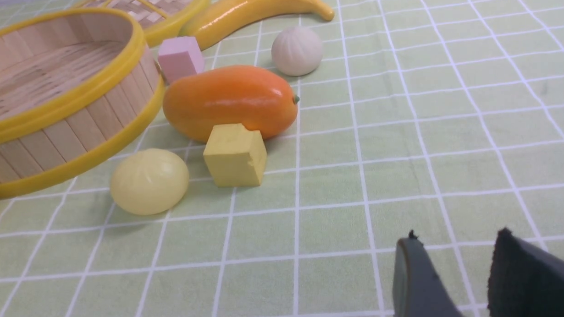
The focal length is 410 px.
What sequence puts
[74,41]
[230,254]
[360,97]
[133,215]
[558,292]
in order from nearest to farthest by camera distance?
[558,292]
[230,254]
[133,215]
[360,97]
[74,41]

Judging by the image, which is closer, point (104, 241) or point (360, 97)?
point (104, 241)

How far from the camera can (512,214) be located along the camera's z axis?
26.5 cm

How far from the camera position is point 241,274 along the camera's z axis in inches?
10.64

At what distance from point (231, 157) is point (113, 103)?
0.130 m

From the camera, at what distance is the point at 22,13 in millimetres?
663

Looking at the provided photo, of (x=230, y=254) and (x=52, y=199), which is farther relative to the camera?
(x=52, y=199)

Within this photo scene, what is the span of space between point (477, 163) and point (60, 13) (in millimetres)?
454

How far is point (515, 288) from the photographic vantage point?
9.3cm

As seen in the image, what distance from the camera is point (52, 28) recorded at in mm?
479

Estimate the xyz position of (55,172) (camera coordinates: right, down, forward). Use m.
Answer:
(-0.193, 0.012, 0.361)

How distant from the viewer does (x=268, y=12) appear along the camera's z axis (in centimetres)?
51.8

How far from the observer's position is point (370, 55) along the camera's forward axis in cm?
42.4

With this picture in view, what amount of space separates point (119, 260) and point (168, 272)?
0.036m

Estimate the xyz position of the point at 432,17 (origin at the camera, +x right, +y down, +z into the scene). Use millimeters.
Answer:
(162, -152, 450)

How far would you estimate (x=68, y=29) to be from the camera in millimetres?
482

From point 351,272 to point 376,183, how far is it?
0.075m

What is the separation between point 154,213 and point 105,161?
0.093 meters

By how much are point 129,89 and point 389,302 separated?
27.8 centimetres

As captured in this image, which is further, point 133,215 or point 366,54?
point 366,54

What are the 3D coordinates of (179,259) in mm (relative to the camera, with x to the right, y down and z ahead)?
(-71, 70, 287)

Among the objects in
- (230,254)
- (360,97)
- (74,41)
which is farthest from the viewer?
(74,41)

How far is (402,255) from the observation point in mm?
99
